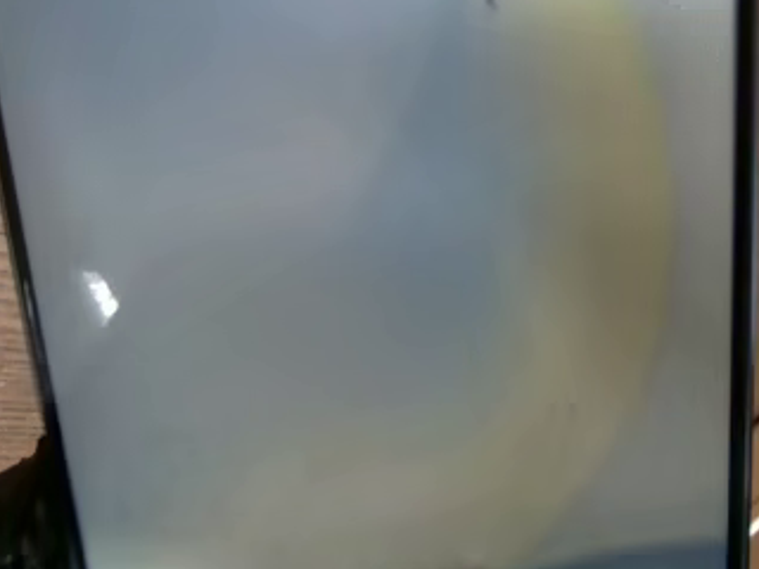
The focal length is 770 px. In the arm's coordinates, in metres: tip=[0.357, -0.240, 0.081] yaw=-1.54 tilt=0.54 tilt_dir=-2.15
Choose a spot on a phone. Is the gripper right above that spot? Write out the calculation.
Phone: pixel (364, 17)
Spot straight below the gripper: (261, 114)
Offset right in the image ≈ 0.000 m
Offset up in the image ≈ 0.055 m
Image right, in the arm's axes = (cos(yaw), sin(yaw)) = (cos(-1.54), sin(-1.54)) = (0.031, -1.000)
Image up, in the arm's axes = (-sin(yaw), cos(yaw)) = (1.000, 0.031)
Move = offset right · image right + offset up · image up = 0.000 · (0.031, -1.000) + 0.055 · (1.000, 0.031) = (0.055, 0.002) m
Target = tip + move = (0.357, -0.240) + (0.055, 0.002) = (0.412, -0.238) m
Length of the move = √(0.055² + 0.002²) = 0.055 m
Lined up (within 0.02 m)? 0.055 ≥ 0.02, so no
